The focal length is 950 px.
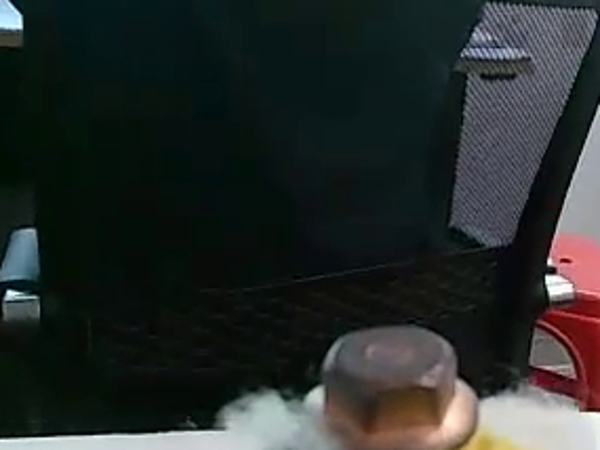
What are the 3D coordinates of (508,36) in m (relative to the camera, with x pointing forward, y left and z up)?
(0.748, -0.166, 0.151)

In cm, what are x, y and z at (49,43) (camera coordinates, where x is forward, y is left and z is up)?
(70.8, 17.5, 12.8)

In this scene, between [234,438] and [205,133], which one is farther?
[205,133]

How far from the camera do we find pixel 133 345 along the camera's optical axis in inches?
32.48

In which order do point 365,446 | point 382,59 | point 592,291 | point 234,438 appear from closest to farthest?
point 365,446
point 234,438
point 382,59
point 592,291

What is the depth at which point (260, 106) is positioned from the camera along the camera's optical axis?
0.741 metres

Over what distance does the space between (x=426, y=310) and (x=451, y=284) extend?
0.033m

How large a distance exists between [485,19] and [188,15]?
228 mm

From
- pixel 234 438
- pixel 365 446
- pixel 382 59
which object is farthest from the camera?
pixel 382 59

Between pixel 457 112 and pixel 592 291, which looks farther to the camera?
pixel 592 291

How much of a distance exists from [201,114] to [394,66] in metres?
0.154

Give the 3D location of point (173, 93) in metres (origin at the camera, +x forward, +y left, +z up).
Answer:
(0.734, 0.093, 0.098)

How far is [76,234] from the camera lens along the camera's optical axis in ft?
2.561

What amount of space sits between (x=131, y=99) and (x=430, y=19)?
9.19 inches

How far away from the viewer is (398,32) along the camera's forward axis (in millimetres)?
734

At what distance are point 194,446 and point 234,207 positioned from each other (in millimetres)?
321

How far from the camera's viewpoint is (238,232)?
79.7 centimetres

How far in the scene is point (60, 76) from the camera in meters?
0.720

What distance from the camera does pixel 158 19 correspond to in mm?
706

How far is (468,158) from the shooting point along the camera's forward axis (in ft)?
2.599

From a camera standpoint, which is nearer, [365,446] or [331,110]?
[365,446]

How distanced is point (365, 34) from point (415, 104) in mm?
72

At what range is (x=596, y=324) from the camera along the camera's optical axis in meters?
1.464
